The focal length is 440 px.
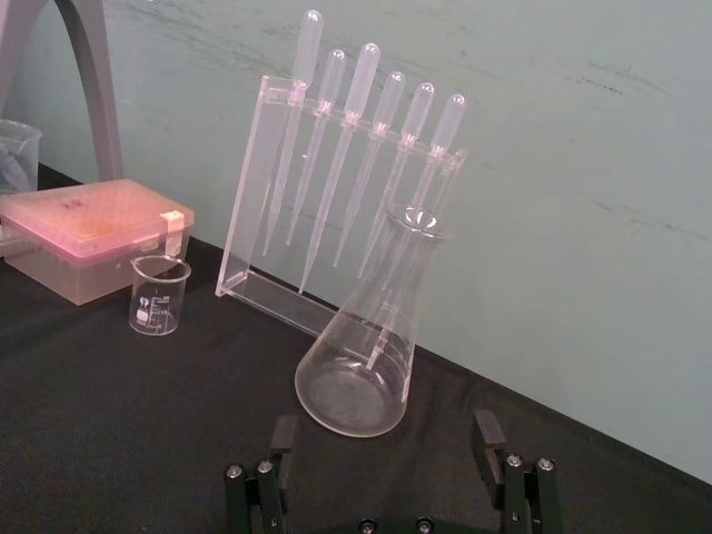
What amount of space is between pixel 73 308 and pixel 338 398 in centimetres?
20.6

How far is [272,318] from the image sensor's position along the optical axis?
0.386m

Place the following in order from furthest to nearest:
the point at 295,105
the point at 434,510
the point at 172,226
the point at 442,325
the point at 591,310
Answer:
the point at 442,325, the point at 591,310, the point at 172,226, the point at 295,105, the point at 434,510

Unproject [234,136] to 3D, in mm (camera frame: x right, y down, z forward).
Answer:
(-206, -225, 714)

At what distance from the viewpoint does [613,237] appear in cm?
56.9

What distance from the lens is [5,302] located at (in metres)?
0.306

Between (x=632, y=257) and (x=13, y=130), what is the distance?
0.702 m

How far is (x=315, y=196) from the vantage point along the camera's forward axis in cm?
67.8

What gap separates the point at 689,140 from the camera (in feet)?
1.671

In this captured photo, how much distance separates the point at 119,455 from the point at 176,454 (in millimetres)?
29

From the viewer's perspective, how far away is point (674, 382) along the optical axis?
603 mm

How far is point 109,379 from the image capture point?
10.87 inches

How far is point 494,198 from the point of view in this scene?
0.605m

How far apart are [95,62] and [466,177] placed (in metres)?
0.446

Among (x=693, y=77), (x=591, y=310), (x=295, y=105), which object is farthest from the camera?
(x=591, y=310)

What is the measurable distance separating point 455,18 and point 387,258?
1.416 ft

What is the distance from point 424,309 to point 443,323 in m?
0.036

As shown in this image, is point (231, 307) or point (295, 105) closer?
point (295, 105)

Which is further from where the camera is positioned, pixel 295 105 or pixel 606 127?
pixel 606 127

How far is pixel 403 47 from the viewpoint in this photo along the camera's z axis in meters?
0.583

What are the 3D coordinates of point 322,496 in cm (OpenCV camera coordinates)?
(-2.2, 13.0, 25.4)

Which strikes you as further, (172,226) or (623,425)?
(623,425)

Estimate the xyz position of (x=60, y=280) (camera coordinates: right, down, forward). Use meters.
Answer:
(-0.222, 0.005, 0.322)
